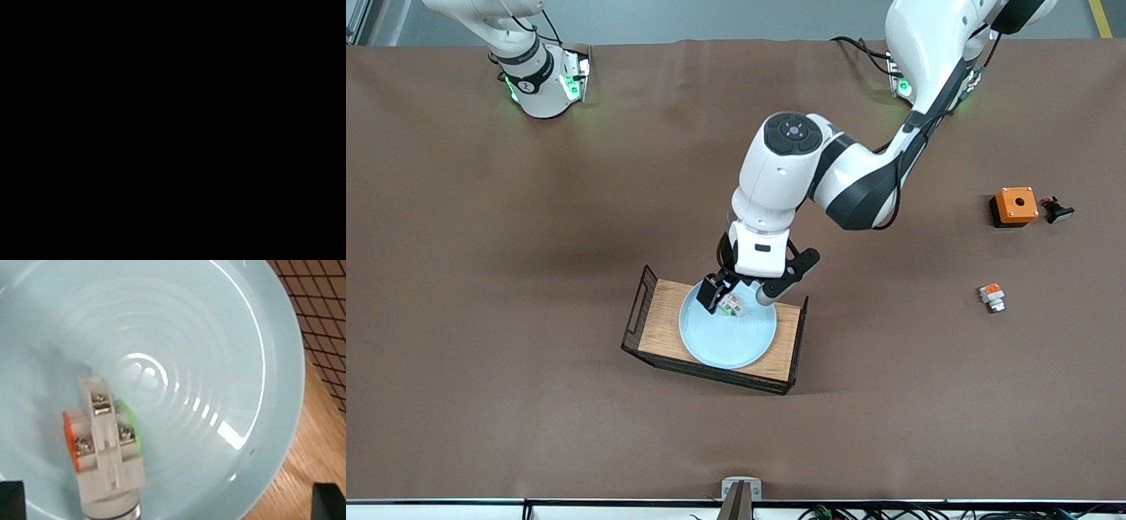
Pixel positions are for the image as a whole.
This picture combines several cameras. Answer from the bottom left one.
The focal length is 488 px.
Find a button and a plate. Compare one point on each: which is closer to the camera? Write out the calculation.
Button: at (106, 452), depth ≈ 21.3 cm
Plate: at (171, 308), depth ≈ 25.3 cm
Depths: 21.3 < 25.3
Closer: button
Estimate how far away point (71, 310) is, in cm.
23.5
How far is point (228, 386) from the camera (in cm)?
26.9
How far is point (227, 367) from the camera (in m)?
0.267
